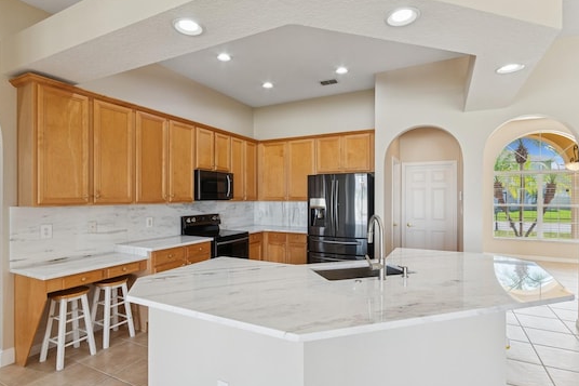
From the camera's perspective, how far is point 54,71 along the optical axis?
2.65 meters

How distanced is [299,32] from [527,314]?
4.09 metres

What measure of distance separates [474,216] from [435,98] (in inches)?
57.7

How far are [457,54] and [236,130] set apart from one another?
3.32 meters

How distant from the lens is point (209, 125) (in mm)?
4684

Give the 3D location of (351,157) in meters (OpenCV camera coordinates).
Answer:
(0.92, -0.52, 4.71)

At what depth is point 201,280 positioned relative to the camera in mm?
1922

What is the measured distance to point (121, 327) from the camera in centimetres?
337

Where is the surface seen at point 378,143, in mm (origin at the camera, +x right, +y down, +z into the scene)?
(1159, -639, 4167)

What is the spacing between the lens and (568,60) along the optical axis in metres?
3.37

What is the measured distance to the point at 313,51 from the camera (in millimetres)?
3567

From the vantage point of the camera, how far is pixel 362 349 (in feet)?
5.04

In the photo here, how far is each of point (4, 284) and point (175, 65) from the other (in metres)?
2.88

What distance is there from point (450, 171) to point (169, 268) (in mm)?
4935

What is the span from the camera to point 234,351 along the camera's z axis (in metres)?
1.62

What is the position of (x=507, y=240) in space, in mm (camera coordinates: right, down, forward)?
(4795, 1059, 6997)

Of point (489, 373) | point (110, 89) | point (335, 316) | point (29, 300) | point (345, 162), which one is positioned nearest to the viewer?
point (335, 316)

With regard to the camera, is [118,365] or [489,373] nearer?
[489,373]

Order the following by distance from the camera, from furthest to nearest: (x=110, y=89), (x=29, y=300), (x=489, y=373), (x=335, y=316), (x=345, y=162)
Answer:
(x=345, y=162) → (x=110, y=89) → (x=29, y=300) → (x=489, y=373) → (x=335, y=316)

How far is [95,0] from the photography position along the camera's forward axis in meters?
2.14

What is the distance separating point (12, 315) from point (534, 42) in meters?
4.47

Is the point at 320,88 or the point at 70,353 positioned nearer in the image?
the point at 70,353

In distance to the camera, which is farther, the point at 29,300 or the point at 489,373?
the point at 29,300
